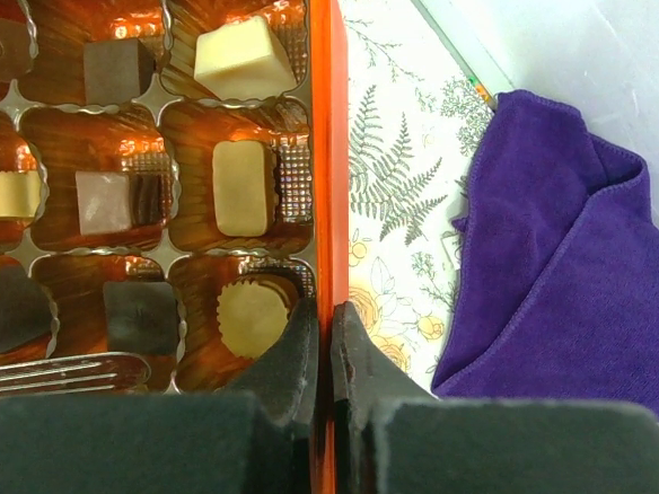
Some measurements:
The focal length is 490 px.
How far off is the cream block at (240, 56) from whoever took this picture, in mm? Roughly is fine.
145 mm.
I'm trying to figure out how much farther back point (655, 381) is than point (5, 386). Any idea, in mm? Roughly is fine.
123 mm.
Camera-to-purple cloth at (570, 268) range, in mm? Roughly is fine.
311 mm.
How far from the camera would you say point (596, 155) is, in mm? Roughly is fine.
353 mm.
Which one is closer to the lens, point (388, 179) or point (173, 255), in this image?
Point (173, 255).
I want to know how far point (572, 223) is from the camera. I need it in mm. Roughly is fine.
338 mm.
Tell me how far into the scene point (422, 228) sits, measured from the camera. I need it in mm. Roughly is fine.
348 mm.
